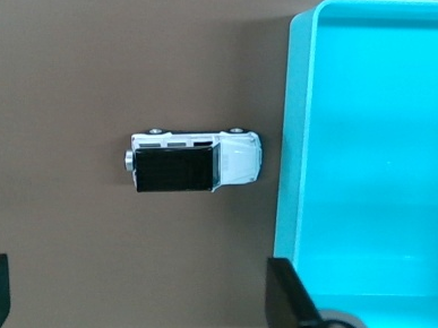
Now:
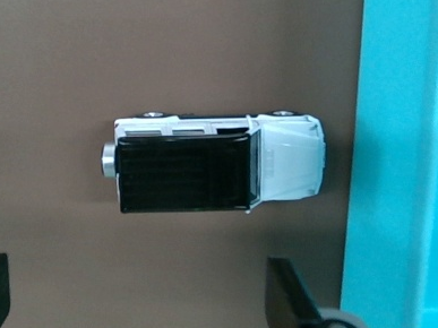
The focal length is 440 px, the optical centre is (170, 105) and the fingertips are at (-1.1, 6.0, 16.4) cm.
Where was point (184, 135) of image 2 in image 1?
[174, 148]
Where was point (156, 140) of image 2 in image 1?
[158, 151]
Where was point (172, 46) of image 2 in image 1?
[166, 88]
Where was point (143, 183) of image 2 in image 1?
[150, 175]
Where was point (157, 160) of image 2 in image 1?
[158, 162]
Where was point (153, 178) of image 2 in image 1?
[156, 172]
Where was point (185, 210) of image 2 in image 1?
[174, 191]
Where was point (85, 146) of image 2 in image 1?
[112, 150]
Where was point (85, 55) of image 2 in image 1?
[111, 93]
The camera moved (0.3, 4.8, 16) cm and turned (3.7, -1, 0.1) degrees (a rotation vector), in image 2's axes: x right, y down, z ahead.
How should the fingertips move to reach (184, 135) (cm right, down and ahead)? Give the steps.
Same point in image 1: (174, 148)
Lens distortion: small
With the camera's turn undone = (174, 148) rotated by (-3.7, 1, -0.1) degrees = (182, 177)
Shift in y = 177 - 135 = 42 px
Pixels from centre = 177 - 105 = 72 px
Depth = (focal length · move down - pixels from centre · move ahead) / shift = (440 · 4.8 - 72 · 16) / 42 = (2112 - 1152) / 42 = 960 / 42 = 22.9 cm
Right of the camera = (x - centre x) · depth / focal length = (184 - 170) · 22.9 / 440 = 0.7 cm
Down from the camera = (y - centre y) · depth / focal length = (135 - 105) · 22.9 / 440 = 1.6 cm
Offset = (right, down, depth) - fingertips = (0.7, 1.6, 22.9) - (-1.1, 6.0, 16.4) = (1.8, -4.4, 6.5) cm
Between the fingers? no
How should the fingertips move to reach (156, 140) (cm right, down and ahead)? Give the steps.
Same point in image 1: (158, 151)
Lens distortion: small
With the camera's turn undone = (158, 151) rotated by (-3.7, 1, -0.1) degrees = (166, 180)
Shift in y = 180 - 140 = 40 px
Pixels from centre = 180 - 105 = 75 px
Depth = (focal length · move down - pixels from centre · move ahead) / shift = (440 · 4.8 - 75 · 16) / 40 = (2112 - 1200) / 40 = 912 / 40 = 22.8 cm
Right of the camera = (x - centre x) · depth / focal length = (156 - 170) · 22.8 / 440 = -0.7 cm
Down from the camera = (y - centre y) · depth / focal length = (140 - 105) · 22.8 / 440 = 1.8 cm
Offset = (right, down, depth) - fingertips = (-0.7, 1.8, 22.8) - (-1.1, 6.0, 16.4) = (0.4, -4.2, 6.4) cm
Between the fingers? no
